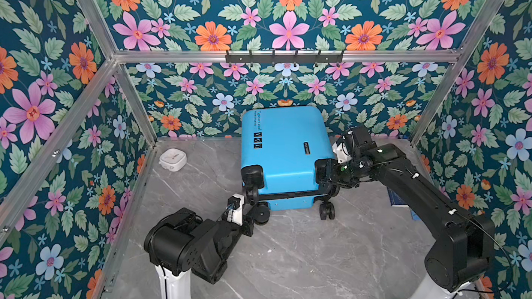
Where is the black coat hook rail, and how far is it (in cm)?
(319, 58), 92.7 cm
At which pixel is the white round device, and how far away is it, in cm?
(173, 160), 110.3 cm
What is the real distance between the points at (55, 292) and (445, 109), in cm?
140.4
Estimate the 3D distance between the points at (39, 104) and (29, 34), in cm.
16.0
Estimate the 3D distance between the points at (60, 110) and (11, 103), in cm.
13.7
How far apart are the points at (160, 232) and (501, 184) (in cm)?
94.4
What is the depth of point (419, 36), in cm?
90.7
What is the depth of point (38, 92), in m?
0.670
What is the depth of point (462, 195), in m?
0.977
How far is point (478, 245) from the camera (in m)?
0.474
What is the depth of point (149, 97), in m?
1.089
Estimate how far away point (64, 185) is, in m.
0.757
